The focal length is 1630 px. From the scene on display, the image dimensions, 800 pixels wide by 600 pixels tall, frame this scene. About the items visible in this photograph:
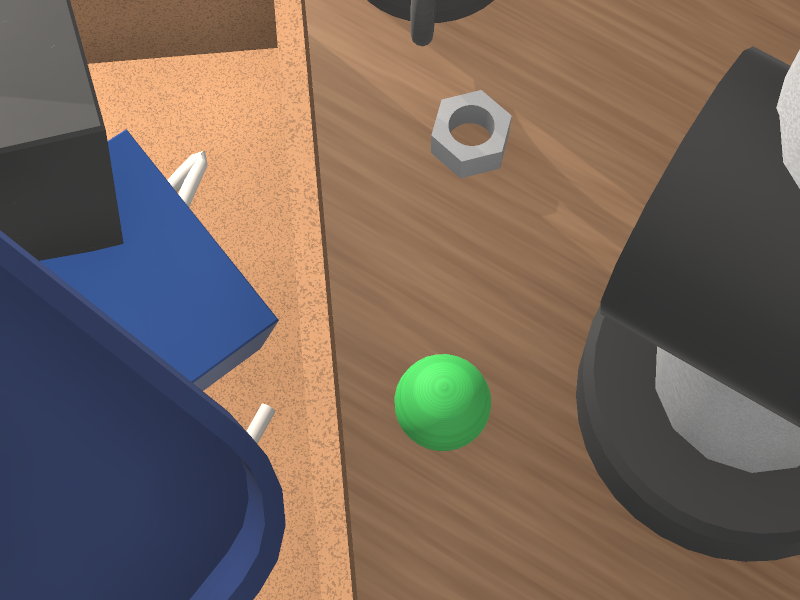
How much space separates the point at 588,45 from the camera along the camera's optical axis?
755mm

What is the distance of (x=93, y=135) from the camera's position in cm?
56.3

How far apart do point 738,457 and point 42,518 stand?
0.867 feet

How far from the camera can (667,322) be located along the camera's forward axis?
0.533 metres

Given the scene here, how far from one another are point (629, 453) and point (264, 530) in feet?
0.572

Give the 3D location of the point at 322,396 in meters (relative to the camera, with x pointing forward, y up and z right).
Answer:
(0.459, -0.027, -0.022)

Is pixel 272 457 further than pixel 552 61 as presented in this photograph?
No

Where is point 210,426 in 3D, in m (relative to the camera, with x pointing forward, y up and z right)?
(0.531, -0.041, -0.062)

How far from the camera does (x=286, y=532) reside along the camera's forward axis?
26.21 inches

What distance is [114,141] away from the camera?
0.661m

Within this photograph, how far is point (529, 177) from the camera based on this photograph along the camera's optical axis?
73.0 cm

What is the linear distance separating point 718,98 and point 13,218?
26.0 centimetres

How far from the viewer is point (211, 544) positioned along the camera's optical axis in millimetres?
578

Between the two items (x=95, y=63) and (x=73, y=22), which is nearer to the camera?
(x=73, y=22)

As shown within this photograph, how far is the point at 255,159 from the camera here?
28.73 inches

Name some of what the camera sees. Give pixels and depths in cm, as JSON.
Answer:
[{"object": "ball", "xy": [442, 402], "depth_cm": 64.9}]
